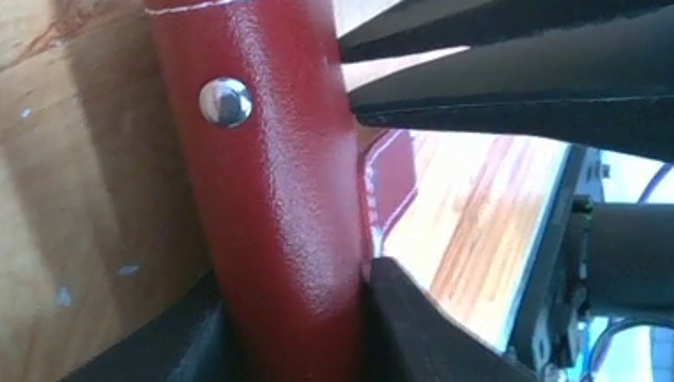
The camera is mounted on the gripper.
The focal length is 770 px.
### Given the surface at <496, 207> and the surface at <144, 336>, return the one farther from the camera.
The surface at <496, 207>

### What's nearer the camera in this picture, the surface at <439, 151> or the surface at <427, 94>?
The surface at <427, 94>

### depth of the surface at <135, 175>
About 12.8 cm

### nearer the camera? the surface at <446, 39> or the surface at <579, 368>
The surface at <446, 39>

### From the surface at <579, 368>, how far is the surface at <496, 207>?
About 15.0 cm

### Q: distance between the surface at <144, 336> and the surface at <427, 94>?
About 7.6 cm

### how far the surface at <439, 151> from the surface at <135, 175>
About 14.7 cm

